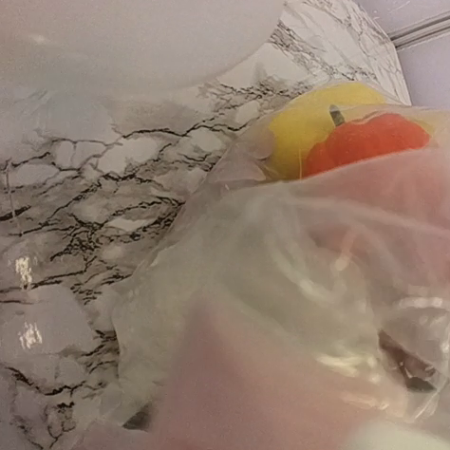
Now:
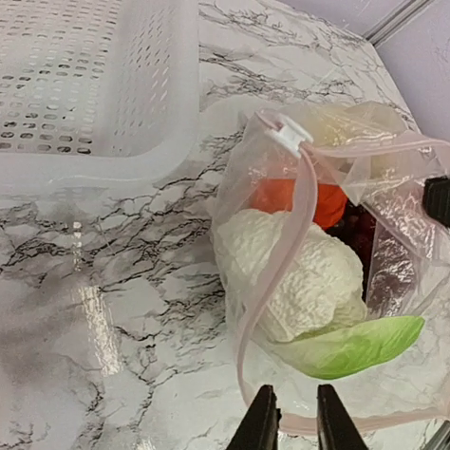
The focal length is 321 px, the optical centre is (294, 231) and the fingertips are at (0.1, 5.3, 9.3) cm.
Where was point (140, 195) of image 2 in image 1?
[88, 137]
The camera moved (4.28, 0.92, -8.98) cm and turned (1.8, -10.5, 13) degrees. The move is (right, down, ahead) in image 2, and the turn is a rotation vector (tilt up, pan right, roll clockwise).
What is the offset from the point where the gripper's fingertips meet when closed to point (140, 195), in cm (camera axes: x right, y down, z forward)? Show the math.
Same point in image 1: (88, 137)
Lens distortion: too large to triangulate
Estimated depth ≈ 22.0 cm
Right of the camera ≈ -11.6 cm
Down from the camera ≈ -2.7 cm
From the fingertips = (right, down, depth) - fingertips = (-11.6, -2.7, 22.0) - (0.1, 5.3, 9.3) = (-11.7, -8.0, 12.7) cm
Would the fingertips close on that exact spot? no
